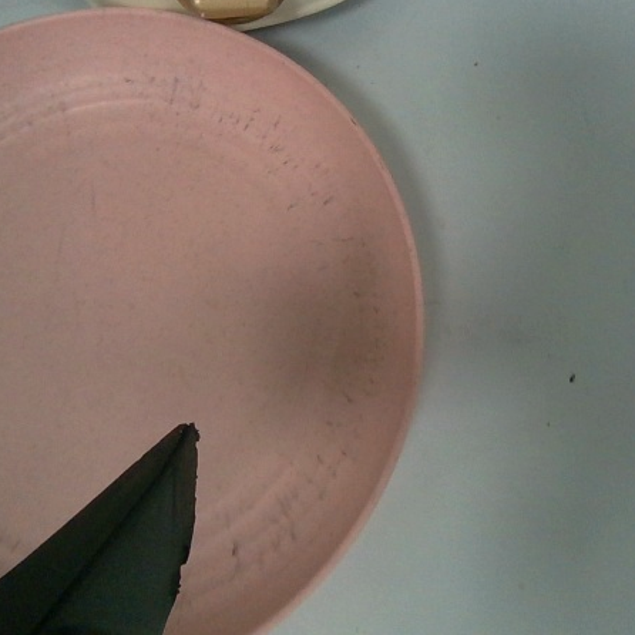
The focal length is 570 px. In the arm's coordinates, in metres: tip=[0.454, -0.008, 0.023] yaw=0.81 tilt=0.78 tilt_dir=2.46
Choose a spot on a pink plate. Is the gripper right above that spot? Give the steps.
Pink plate: pixel (157, 237)
Going straight down, the gripper lands at: (401, 435)
Error right in the picture ≈ -0.094 m
Error up in the picture ≈ 0.073 m
Picture right, in the arm's axes = (cos(yaw), sin(yaw)) = (cos(0.81), sin(0.81)) = (0.689, 0.724)
Picture up, in the arm's axes = (-sin(yaw), cos(yaw)) = (-0.724, 0.689)
Move = error right × picture right + error up × picture up = -0.094 × (0.689, 0.724) + 0.073 × (-0.724, 0.689) = (-0.118, -0.018) m
Goal = tip + move = (0.454, -0.008) + (-0.118, -0.018) = (0.336, -0.026) m
Length of the move = √((-0.118)² + (-0.018)²) = 0.119 m
Lined up (within 0.02 m)? 0.119 ≥ 0.02, so no
